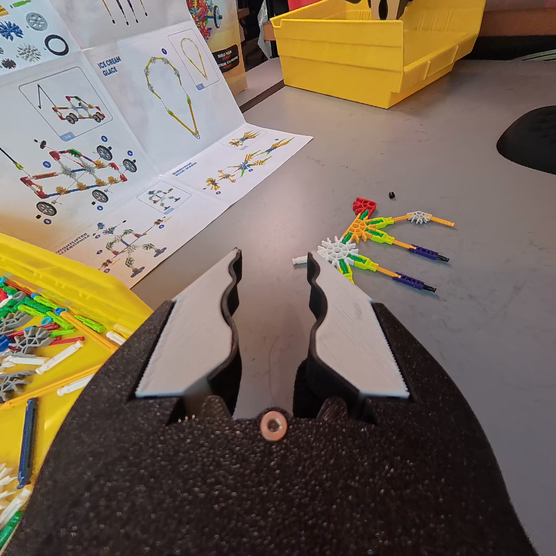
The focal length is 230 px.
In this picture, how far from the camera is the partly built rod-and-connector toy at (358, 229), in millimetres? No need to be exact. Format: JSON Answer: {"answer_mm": 231}
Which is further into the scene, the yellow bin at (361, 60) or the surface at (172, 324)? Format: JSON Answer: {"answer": "yellow bin at (361, 60)"}
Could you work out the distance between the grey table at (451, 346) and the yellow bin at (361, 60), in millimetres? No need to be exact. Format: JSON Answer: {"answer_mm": 437}
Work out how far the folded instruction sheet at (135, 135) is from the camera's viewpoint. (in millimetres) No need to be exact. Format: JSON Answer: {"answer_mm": 320}
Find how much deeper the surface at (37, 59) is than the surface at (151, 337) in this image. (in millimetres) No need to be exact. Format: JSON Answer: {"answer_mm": 159}
